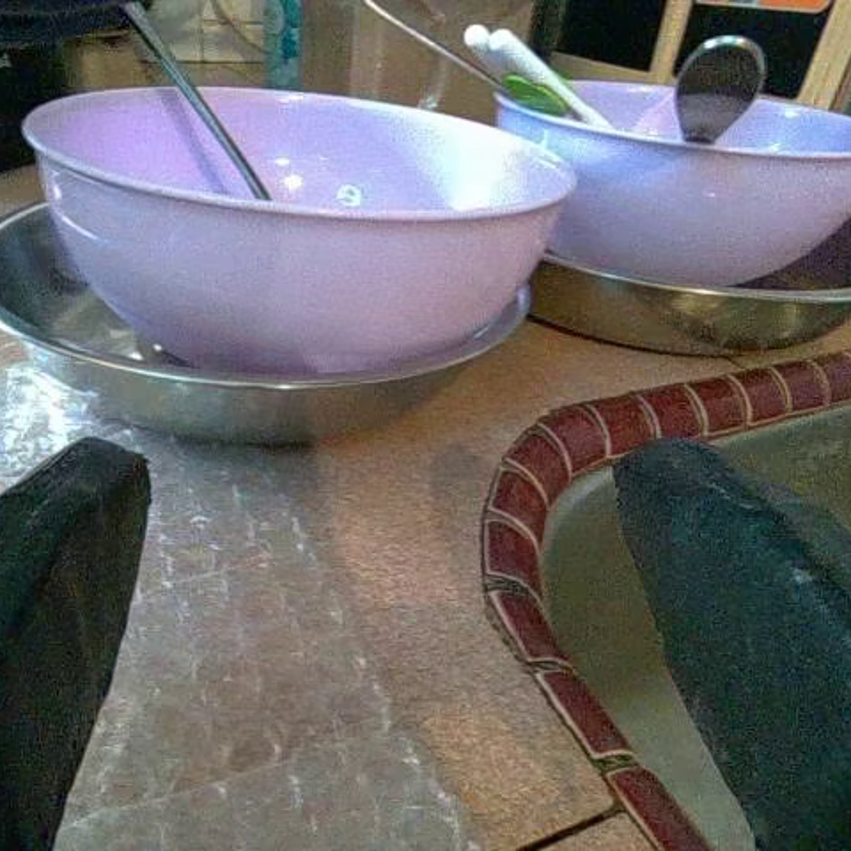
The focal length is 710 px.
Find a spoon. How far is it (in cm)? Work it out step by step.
Pixel: (718, 84)
Edge pixels: (688, 58), (742, 112)
Span in pixels = √((742 - 688)² + (112 - 58)²) = 76 px
Actual span ≈ 2.1 cm
Distance from the camera = focal length · actual span / span in pixels = 710 · 2.1 / 76 = 19.6 cm
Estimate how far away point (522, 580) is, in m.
0.15
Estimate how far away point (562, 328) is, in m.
0.25
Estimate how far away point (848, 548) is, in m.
0.07
